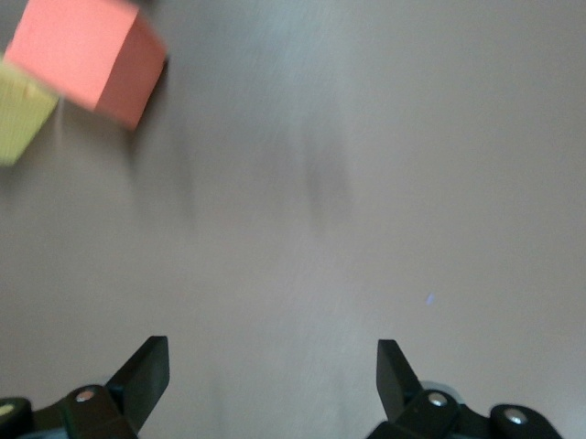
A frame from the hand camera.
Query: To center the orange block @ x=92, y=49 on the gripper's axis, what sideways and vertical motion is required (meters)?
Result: left: 0.110 meters and up: 0.161 meters
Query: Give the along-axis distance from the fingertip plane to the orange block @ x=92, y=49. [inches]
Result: 2.3 inches
